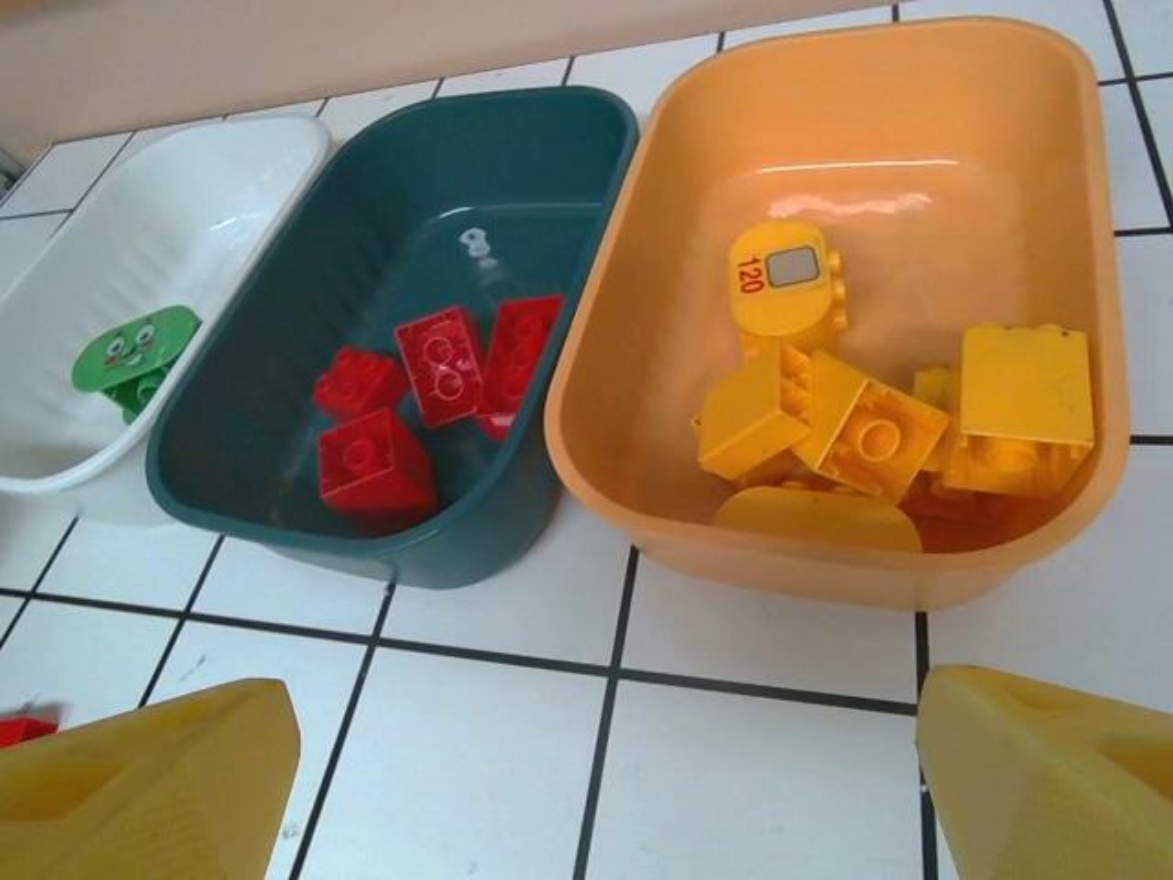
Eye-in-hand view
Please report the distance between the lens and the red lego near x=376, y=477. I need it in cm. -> 27.3 centimeters
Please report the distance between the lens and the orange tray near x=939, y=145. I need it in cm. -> 32.6 centimeters
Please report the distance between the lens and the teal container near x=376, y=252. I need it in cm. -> 39.0 centimeters
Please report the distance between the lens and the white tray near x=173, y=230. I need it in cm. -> 45.6 centimeters
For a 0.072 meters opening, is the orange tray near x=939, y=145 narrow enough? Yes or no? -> no
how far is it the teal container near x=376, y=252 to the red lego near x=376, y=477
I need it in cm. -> 16.9 centimeters
